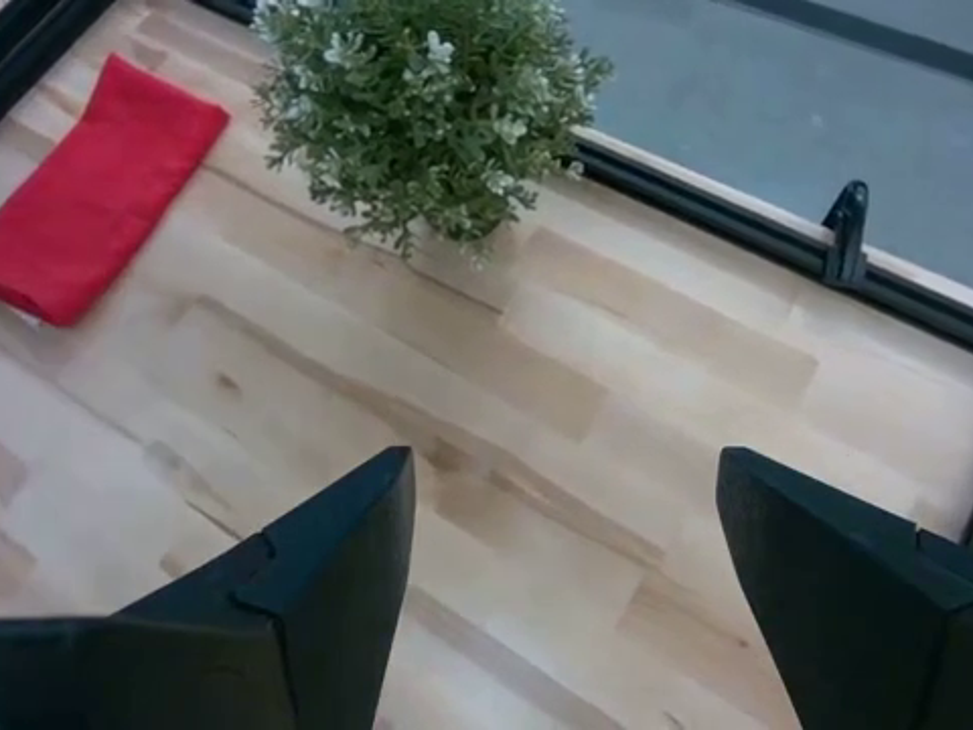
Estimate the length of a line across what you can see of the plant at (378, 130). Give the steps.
Actual size ≈ 17.6 cm
Edges: (272, 130), (570, 130)
Size in the image = 570 - 272 = 298 px
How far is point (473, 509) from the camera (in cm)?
43.9
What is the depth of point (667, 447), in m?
0.439
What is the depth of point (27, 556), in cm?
46.3
